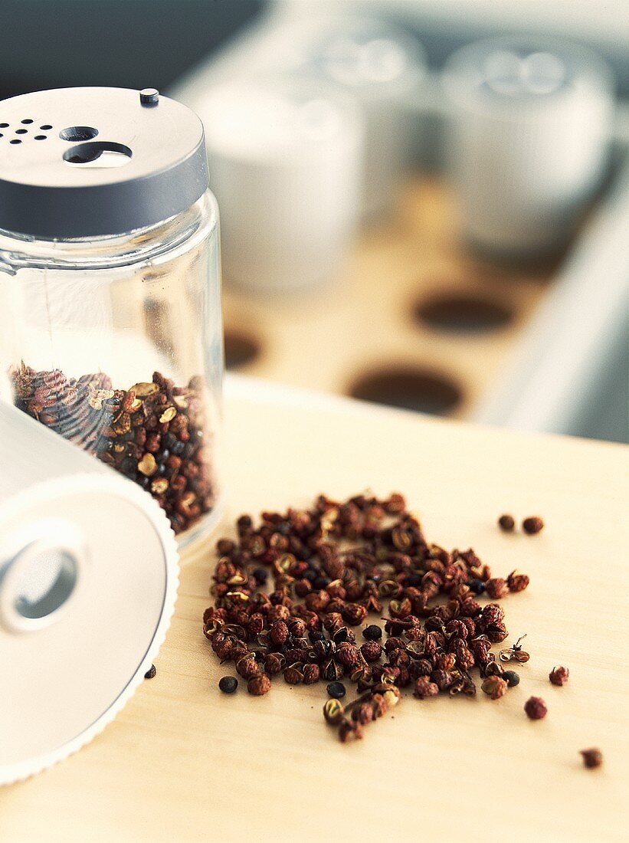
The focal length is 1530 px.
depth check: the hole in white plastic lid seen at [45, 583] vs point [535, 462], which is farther Point [535, 462]
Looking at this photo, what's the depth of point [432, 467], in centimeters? 31.9 cm
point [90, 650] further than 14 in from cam No
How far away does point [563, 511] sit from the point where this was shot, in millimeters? 310 mm
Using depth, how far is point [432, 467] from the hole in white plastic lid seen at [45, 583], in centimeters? 9.1 cm
